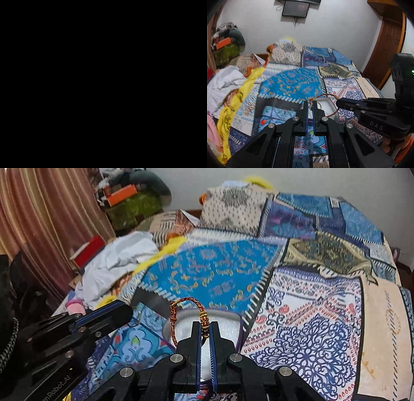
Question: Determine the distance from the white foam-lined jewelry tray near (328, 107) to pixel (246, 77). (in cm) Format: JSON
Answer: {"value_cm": 69.1}

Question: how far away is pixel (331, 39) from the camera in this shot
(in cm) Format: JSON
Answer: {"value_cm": 133.3}

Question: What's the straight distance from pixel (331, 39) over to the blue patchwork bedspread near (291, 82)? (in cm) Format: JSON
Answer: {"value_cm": 143.8}

